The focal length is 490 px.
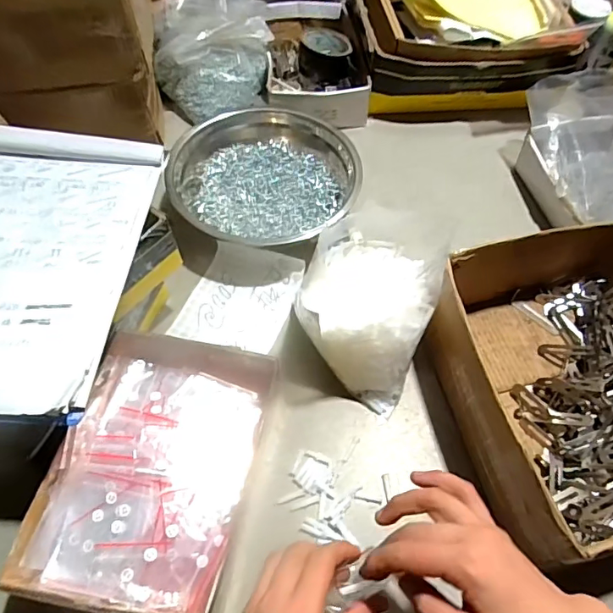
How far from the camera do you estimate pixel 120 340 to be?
1.752 feet

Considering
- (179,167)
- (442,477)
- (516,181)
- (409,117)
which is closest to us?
(442,477)

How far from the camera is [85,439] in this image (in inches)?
19.39

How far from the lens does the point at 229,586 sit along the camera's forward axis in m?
0.459

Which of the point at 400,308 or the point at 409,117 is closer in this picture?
the point at 400,308

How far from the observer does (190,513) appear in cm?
45.7

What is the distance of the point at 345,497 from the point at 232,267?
1.077 ft

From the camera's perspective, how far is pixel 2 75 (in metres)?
0.650

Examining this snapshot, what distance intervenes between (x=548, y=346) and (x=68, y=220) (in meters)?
0.552

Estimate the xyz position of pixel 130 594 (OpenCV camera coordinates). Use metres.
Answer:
(-0.151, 0.249, 0.425)

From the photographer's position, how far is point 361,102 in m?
0.787

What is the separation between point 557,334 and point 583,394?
0.098m

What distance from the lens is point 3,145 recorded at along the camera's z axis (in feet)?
1.822

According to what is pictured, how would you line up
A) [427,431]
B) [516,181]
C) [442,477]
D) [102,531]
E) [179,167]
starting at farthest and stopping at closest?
1. [516,181]
2. [179,167]
3. [427,431]
4. [102,531]
5. [442,477]

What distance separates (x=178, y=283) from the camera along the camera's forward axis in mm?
656

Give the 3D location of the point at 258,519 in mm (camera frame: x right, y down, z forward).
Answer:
(-48, 215, 492)

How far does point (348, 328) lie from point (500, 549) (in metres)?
0.251

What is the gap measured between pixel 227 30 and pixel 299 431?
2.037 feet

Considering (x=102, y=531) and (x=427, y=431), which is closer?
(x=102, y=531)

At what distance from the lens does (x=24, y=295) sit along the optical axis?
0.453 meters

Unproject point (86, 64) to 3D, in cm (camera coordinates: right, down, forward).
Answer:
(-27.3, -30.1, 65.9)

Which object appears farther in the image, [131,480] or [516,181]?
[516,181]

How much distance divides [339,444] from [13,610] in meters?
0.338
